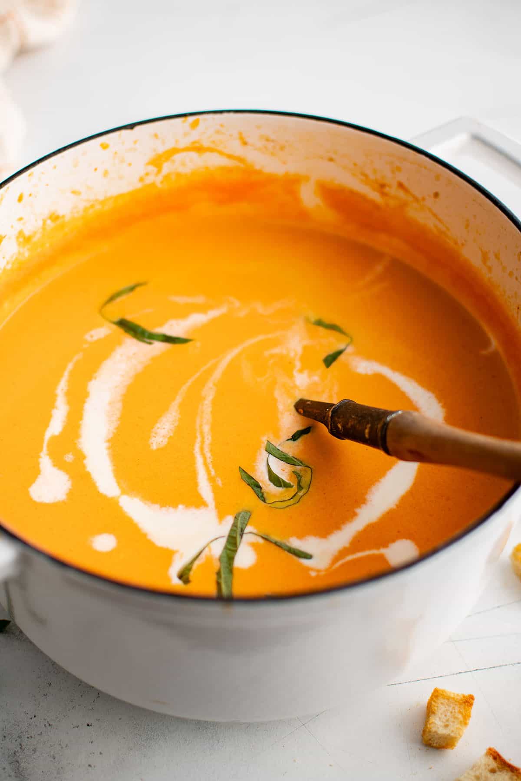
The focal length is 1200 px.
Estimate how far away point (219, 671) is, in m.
0.380
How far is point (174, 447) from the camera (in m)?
0.505
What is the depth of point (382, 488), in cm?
48.4
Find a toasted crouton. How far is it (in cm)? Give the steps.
Position in the image: (446, 718)
Opposite edges: (433, 747), (457, 694)
Size in the image = sqrt((457 - 433)**2 + (747 - 694)**2) = 58 px
Physical size ~ 2.1 cm
Distance = focal length * physical size / size in the image = 1200 * 2.1 / 58 = 43.4 cm
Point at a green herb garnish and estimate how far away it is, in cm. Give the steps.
Position in the image: (134, 326)
Opposite edges: (107, 298), (184, 343)
Size in the image = sqrt((184 - 107)**2 + (343 - 298)**2) = 89 px
Physical size ~ 4.2 cm
Distance = focal length * physical size / size in the image = 1200 * 4.2 / 89 = 56.6 cm
